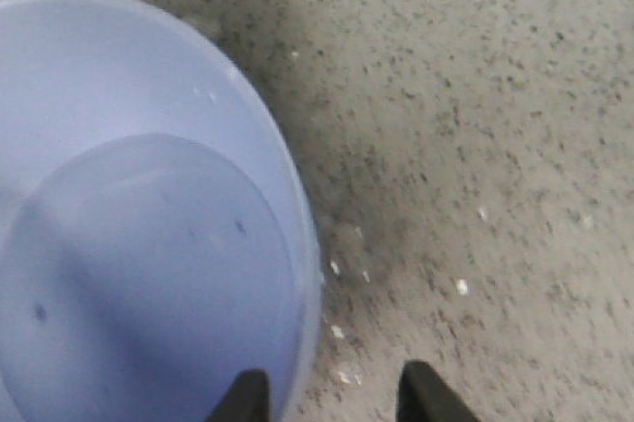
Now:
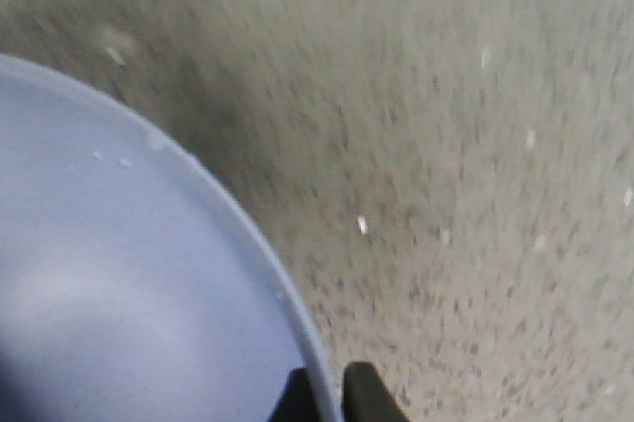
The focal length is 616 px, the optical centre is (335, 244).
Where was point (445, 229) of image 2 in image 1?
[585, 213]
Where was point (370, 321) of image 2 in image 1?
[501, 328]
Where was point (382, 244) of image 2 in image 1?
[509, 237]
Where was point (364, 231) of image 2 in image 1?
[486, 222]
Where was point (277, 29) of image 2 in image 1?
[373, 5]
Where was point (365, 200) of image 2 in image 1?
[485, 185]
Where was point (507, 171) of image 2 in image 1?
out of view
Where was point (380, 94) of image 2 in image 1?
[497, 63]
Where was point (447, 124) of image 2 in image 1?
[581, 90]
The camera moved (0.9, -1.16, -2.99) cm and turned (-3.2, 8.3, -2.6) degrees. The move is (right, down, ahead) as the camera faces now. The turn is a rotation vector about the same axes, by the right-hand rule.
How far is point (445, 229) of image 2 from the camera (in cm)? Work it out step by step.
In image 1: (585, 213)
Lens distortion: small
Corrected for the turn = (585, 213) rotated by (3.2, -8.3, 2.6) degrees = (489, 190)
Disparity in x = 489 − 445 = 44 px
Pixels from centre = 489 − 335 = 154 px
Depth = (focal length × move right − pixels from centre × move ahead) ÷ disparity = (616 × 0.9 − 154 × (-2.99)) ÷ 44 = (554.4 − (-460.46)) ÷ 44 = 1014.86 ÷ 44 = 23.1 cm
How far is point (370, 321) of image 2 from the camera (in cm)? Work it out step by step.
In image 1: (501, 328)
Lens distortion: small
Corrected for the turn = (501, 328) rotated by (3.2, -8.3, 2.6) degrees = (405, 297)
Disparity in x = 405 − 370 = 35 px
Pixels from centre = 405 − 335 = 70 px
Depth = (focal length × move right − pixels from centre × move ahead) ÷ disparity = (616 × 0.9 − 70 × (-2.99)) ÷ 35 = (554.4 − (-209.3)) ÷ 35 = 763.7 ÷ 35 = 21.8 cm
